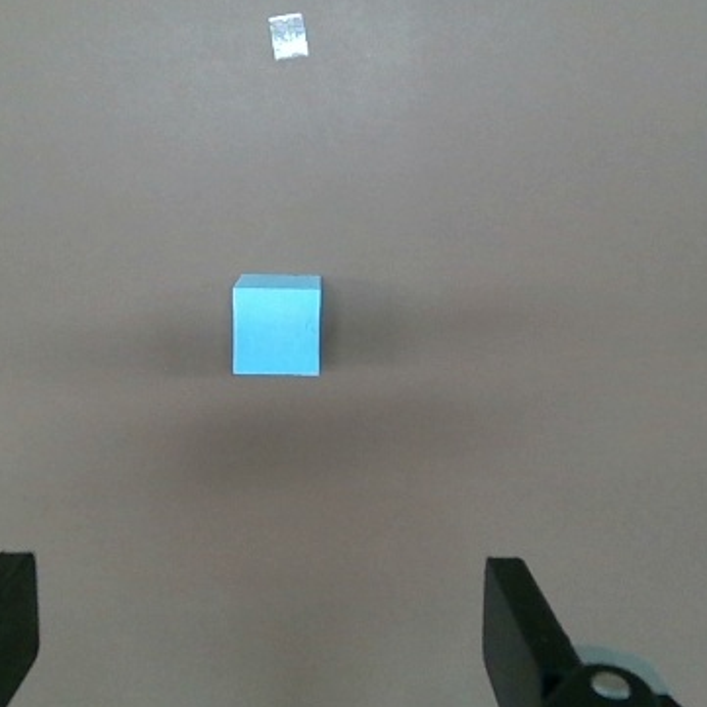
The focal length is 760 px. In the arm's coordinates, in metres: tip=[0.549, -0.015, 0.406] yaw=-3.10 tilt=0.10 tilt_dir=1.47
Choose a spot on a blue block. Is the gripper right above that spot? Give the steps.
Blue block: pixel (277, 310)
Going straight down, the gripper lands at: (305, 263)
Error right in the picture ≈ -0.019 m
Error up in the picture ≈ -0.021 m
Picture right, in the arm's axes = (cos(yaw), sin(yaw)) = (cos(-3.10), sin(-3.10)) = (-0.999, -0.042)
Picture up, in the arm's axes = (-sin(yaw), cos(yaw)) = (0.042, -0.999)
Move = error right · picture right + error up · picture up = -0.019 · (-0.999, -0.042) + (-0.021) · (0.042, -0.999) = (0.018, 0.022) m
Goal = tip + move = (0.549, -0.015) + (0.018, 0.022) = (0.567, 0.007) m
Length of the move = √(0.018² + 0.022²) = 0.028 m
Lined up (within 0.02 m)? 0.028 ≥ 0.02, so no
